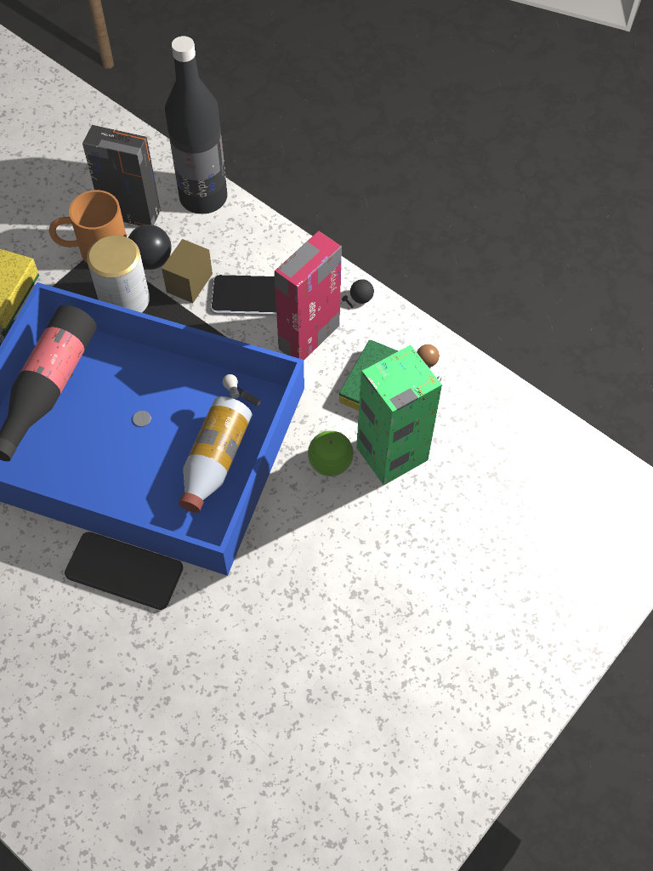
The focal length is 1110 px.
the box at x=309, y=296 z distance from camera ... 1.48 m
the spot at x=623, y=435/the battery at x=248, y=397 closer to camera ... the battery at x=248, y=397
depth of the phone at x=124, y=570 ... 1.44 m
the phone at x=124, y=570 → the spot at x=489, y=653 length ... 0.48 m
